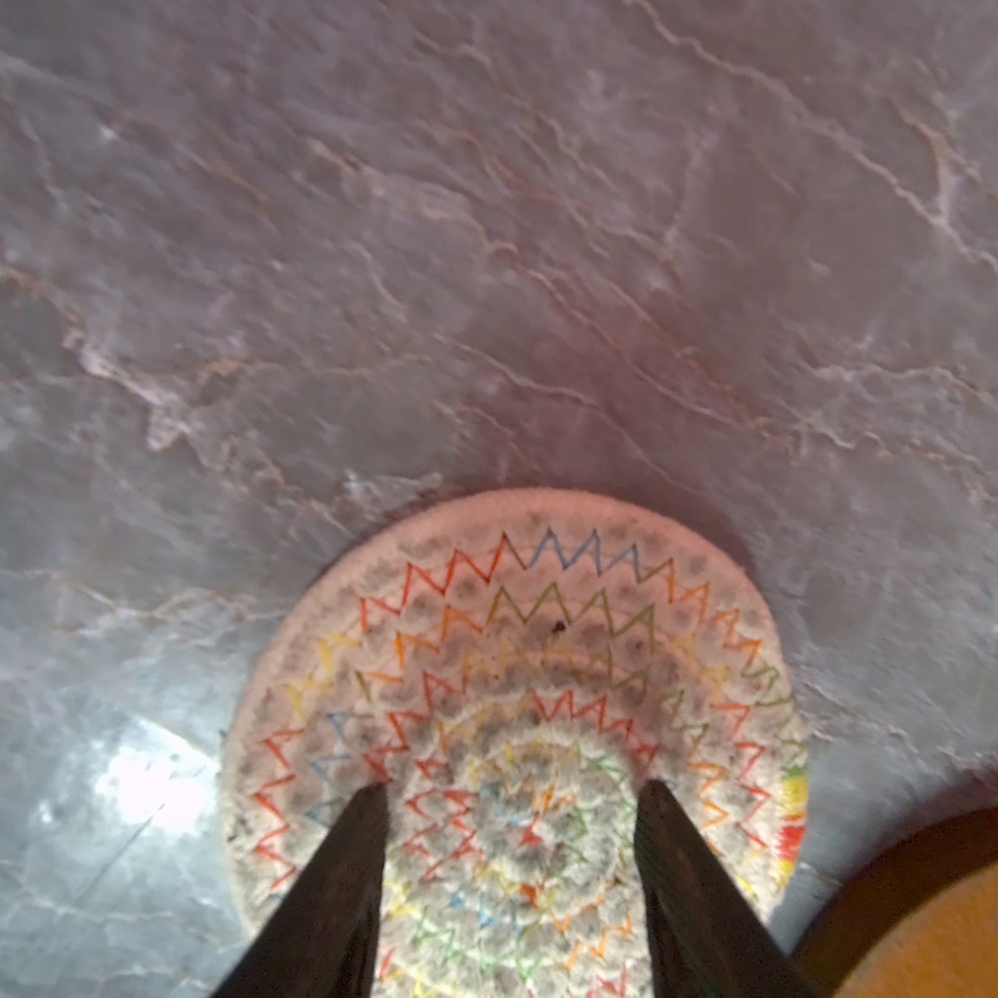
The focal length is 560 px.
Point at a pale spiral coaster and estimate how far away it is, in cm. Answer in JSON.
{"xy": [516, 658], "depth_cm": 9.3}
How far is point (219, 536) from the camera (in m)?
0.094
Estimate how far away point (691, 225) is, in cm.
9.6
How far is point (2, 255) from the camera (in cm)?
8.5
